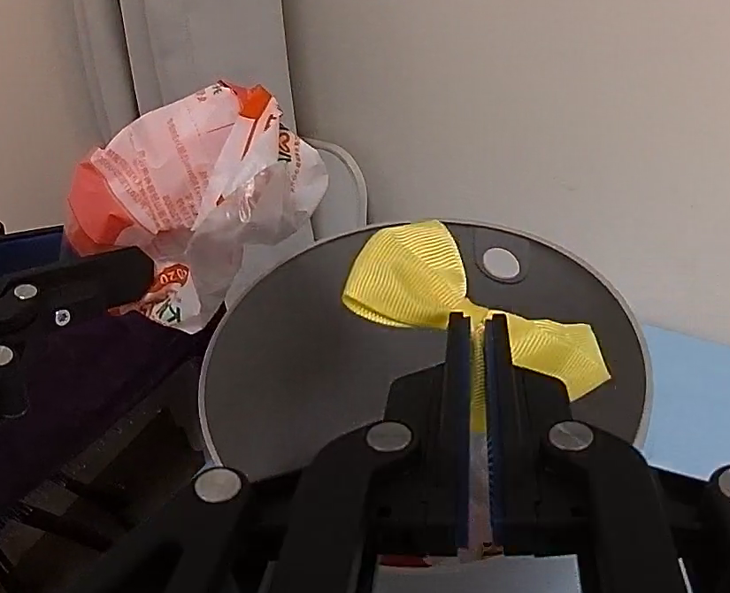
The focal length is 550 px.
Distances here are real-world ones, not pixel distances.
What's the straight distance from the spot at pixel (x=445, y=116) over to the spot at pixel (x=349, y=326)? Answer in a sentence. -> The distance of the spot at pixel (x=445, y=116) from the spot at pixel (x=349, y=326) is about 323 mm.
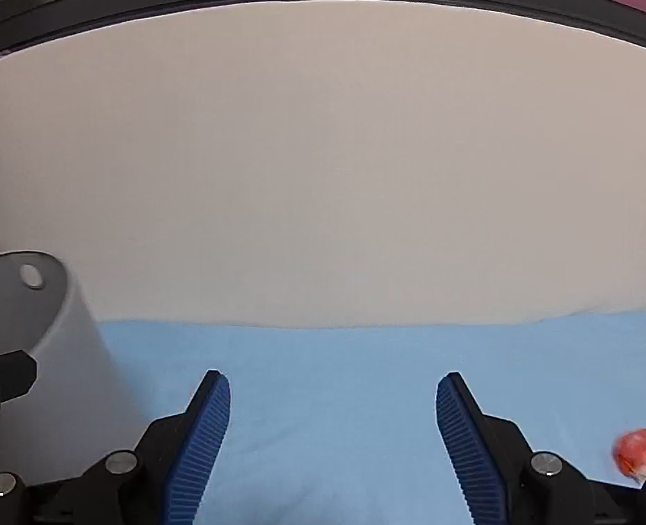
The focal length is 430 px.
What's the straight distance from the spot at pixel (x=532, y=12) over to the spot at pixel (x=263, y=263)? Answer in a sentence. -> The distance of the spot at pixel (x=532, y=12) from the spot at pixel (x=263, y=263) is about 553 mm.
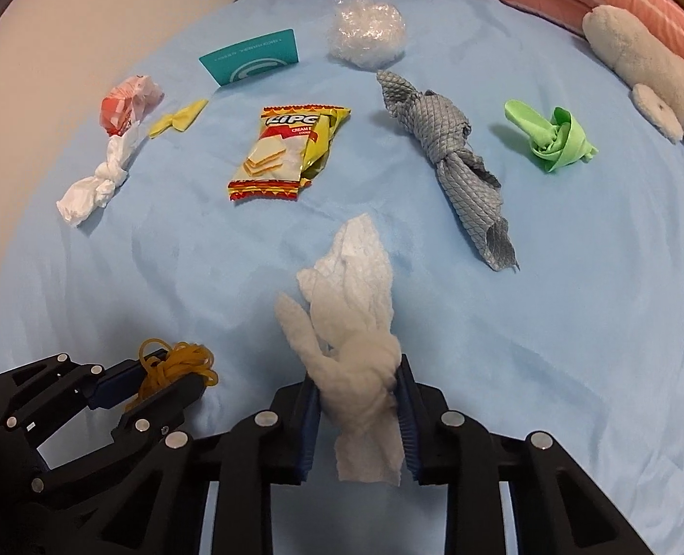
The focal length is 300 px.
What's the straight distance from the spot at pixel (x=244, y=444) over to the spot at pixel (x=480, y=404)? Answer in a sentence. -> The distance of the spot at pixel (x=244, y=444) from the spot at pixel (x=480, y=404) is about 106 mm.
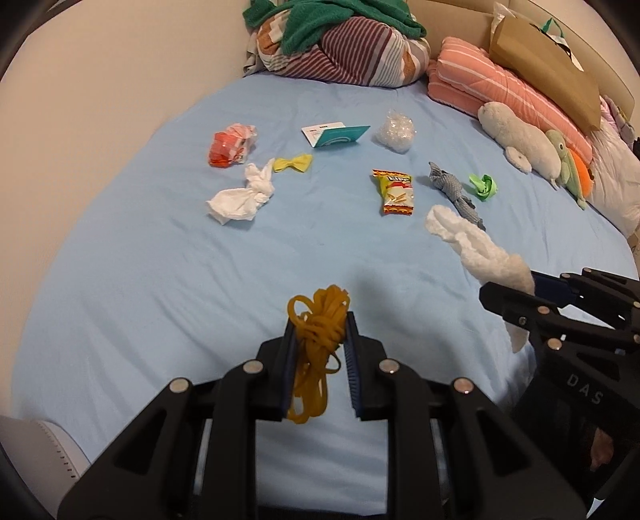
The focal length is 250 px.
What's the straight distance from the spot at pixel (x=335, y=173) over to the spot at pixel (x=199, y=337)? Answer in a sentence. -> The distance of the spot at pixel (x=335, y=173) from the spot at pixel (x=199, y=337) is about 306 mm.
